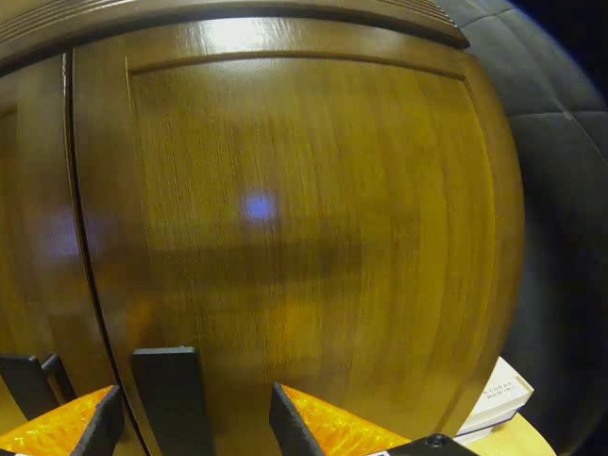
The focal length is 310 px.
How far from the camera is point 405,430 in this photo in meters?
0.175

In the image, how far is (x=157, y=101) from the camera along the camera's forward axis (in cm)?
11.0

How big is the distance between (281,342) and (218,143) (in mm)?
107

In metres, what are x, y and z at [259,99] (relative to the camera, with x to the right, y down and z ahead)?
(-0.015, -0.064, 0.121)

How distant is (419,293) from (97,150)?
175 millimetres

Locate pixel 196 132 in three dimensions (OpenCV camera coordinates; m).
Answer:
(-0.042, -0.047, 0.116)

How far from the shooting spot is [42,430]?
0.051 m

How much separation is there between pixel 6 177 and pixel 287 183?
0.138 metres

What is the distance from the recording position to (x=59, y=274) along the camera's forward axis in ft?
0.347

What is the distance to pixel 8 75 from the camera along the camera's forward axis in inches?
3.33

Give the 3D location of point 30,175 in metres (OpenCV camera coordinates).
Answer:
(-0.122, -0.035, 0.097)

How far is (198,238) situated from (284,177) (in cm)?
4.7

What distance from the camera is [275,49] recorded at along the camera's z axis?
0.121 meters

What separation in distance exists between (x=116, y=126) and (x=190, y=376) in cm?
13.6

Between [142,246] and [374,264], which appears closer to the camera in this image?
[142,246]

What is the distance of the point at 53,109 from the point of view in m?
0.097

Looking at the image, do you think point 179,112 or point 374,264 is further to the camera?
point 374,264

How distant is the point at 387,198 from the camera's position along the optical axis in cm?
14.1

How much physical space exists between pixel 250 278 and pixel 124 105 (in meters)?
0.105

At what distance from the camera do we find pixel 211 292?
0.411ft

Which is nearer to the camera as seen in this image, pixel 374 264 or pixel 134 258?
pixel 134 258
